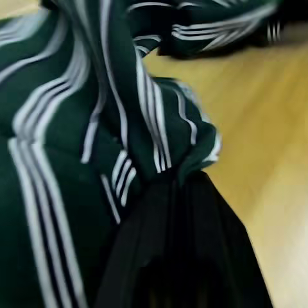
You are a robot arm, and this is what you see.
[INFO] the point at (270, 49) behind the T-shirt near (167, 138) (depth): 10 cm.
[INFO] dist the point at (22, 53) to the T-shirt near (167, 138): 14 cm.
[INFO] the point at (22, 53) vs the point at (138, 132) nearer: The point at (138, 132).
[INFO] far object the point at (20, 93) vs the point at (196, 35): The point at (196, 35).
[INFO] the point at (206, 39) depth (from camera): 17 cm.
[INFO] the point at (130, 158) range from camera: 10 cm.
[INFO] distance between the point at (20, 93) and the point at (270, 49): 23 cm.
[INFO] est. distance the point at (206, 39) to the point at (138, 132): 13 cm.
